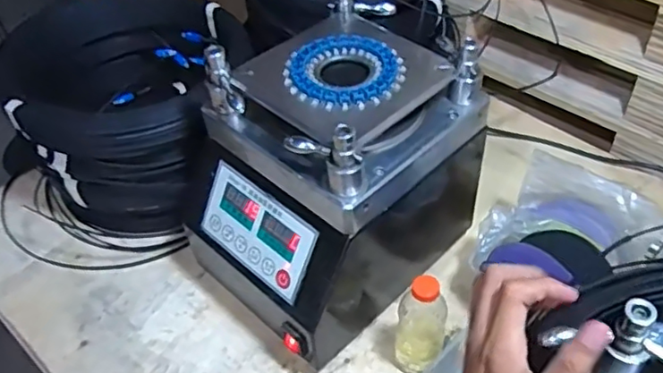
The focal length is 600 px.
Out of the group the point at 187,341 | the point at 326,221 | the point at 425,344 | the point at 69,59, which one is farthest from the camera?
the point at 69,59

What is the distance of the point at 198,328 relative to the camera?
28.69 inches

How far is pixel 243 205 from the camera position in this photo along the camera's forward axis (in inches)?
25.16

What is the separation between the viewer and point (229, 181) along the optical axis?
0.645m

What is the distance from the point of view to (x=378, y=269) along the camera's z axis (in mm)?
742

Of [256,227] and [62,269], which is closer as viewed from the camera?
[256,227]

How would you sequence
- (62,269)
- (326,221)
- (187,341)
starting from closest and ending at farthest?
(326,221), (187,341), (62,269)

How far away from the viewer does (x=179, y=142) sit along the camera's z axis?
2.388 feet

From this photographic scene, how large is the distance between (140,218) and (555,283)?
23.19 inches

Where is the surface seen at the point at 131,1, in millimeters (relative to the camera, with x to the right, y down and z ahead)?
(-276, -258, 870)

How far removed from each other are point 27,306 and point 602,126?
0.911 meters

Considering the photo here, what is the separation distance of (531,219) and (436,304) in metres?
0.161

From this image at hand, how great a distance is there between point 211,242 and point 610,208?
441 millimetres

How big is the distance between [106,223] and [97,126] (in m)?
0.159

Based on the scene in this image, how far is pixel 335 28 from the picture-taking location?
68.1 cm

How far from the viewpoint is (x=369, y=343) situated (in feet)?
2.257

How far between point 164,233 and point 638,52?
0.757 m

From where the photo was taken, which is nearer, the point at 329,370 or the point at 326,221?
the point at 326,221

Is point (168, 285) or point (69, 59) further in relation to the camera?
point (69, 59)

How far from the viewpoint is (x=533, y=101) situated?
1.052 meters

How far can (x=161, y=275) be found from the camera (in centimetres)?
78.1

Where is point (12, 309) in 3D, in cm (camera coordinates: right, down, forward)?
(-39.1, 15.2, 76.7)

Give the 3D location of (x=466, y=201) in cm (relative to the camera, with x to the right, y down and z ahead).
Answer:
(17.0, 1.9, 73.7)
